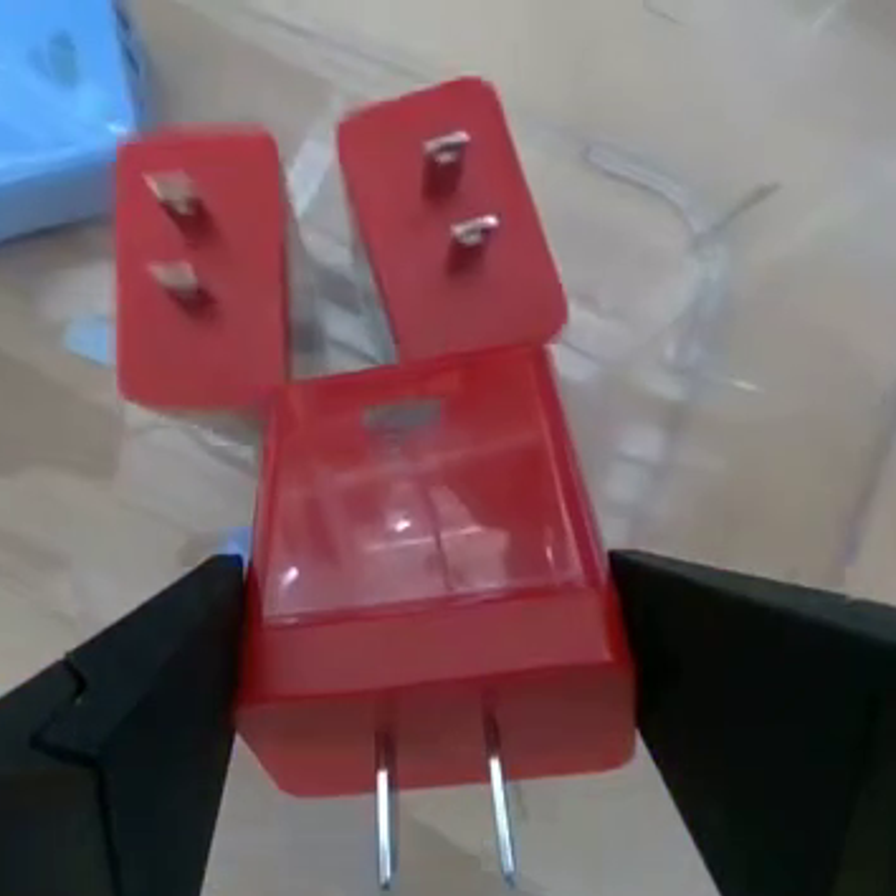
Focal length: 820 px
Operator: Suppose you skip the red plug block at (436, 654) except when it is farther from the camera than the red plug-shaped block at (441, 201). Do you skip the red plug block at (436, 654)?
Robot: yes
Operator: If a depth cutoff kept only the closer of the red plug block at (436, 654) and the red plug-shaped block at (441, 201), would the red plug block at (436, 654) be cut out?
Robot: no
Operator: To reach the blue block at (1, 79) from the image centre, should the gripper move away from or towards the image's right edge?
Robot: away from
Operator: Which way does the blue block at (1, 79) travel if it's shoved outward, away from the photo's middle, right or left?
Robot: left
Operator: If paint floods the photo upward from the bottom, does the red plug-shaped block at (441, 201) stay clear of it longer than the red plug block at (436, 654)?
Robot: yes
